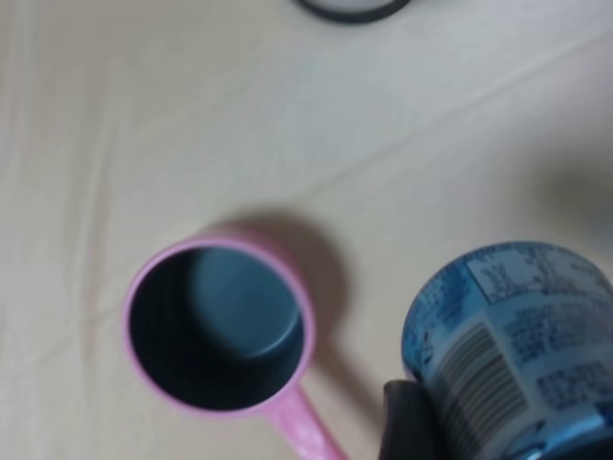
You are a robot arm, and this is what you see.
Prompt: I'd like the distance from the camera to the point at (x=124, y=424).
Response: about 34.2 cm

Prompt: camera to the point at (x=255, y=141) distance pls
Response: about 31.2 cm

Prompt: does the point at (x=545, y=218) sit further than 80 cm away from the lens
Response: no

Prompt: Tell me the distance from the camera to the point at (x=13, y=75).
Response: about 31.1 cm

